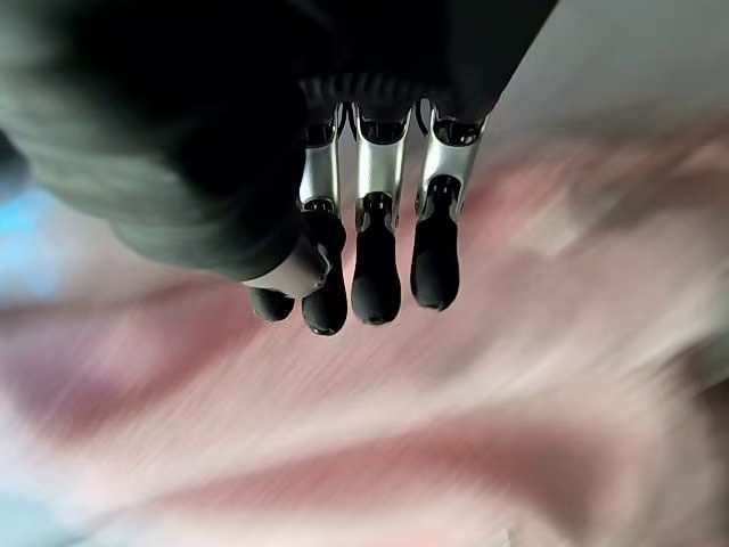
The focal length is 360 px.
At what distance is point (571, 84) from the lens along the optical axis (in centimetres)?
16.1

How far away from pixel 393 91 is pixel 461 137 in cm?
3.9

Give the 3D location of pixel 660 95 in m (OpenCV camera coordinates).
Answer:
(0.142, -0.088, 0.161)

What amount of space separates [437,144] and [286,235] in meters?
0.071

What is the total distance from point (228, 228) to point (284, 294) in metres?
0.042

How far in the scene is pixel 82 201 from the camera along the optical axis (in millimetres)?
63

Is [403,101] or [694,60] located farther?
[694,60]

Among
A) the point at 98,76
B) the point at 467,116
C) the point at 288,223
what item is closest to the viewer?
the point at 98,76

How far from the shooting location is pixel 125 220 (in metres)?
0.068

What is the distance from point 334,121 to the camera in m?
0.107

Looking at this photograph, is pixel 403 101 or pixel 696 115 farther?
pixel 696 115

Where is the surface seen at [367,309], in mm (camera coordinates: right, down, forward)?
(8, 7, 131)

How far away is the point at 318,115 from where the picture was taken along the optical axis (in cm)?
9.9

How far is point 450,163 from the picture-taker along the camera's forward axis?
128mm

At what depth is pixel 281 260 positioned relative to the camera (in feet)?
0.284

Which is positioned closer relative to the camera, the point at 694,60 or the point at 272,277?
the point at 272,277

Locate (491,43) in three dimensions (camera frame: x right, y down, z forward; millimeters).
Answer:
(35, -59, 87)

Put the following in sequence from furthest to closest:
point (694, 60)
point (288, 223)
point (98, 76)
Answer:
point (694, 60) > point (288, 223) > point (98, 76)

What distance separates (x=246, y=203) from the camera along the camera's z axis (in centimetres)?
6.7

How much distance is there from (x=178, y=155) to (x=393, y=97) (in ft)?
0.197

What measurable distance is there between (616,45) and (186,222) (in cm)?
19.4

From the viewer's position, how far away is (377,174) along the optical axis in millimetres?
134

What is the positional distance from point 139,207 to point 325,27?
0.163 feet
